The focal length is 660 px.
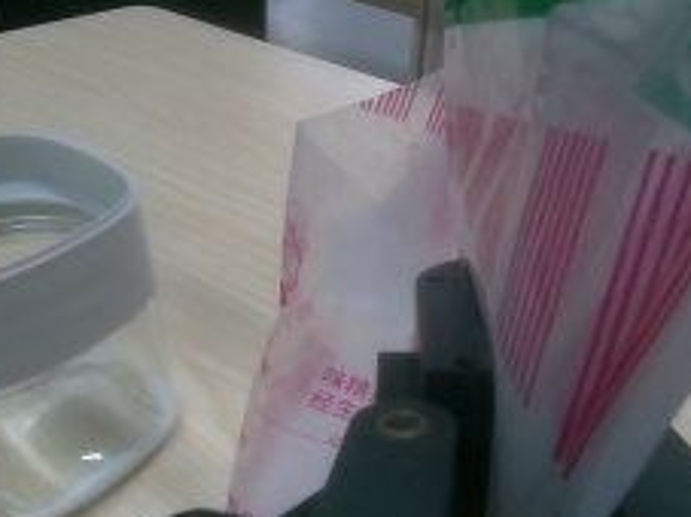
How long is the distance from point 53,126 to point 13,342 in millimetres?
330

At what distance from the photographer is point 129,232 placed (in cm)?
20.2

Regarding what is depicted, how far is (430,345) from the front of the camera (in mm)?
84

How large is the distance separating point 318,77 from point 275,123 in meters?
0.097

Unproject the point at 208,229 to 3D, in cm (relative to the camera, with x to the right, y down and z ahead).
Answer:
(-7.6, -1.6, 37.9)

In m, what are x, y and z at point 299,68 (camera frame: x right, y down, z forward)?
(-0.038, -0.165, 0.582)

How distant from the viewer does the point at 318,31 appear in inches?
98.92

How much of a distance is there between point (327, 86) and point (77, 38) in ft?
0.776

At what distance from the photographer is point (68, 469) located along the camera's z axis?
249mm

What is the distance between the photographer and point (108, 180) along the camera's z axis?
21.8 cm

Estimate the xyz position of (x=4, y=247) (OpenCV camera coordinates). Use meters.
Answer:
(-0.112, -0.003, 0.229)

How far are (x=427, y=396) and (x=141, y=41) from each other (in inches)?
24.00

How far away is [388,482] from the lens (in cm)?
6.2

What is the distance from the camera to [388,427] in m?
0.073

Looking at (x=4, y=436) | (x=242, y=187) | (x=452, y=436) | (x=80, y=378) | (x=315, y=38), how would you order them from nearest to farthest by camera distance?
1. (x=452, y=436)
2. (x=4, y=436)
3. (x=80, y=378)
4. (x=242, y=187)
5. (x=315, y=38)

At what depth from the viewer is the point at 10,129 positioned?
1.538ft

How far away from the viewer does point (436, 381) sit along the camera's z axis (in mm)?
79

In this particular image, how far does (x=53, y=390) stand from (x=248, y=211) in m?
0.155

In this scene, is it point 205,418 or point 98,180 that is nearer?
point 98,180

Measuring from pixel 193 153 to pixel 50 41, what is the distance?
0.250 m

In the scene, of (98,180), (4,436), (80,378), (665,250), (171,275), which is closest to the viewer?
(665,250)

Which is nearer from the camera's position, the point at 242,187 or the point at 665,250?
the point at 665,250

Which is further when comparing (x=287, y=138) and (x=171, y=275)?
(x=287, y=138)
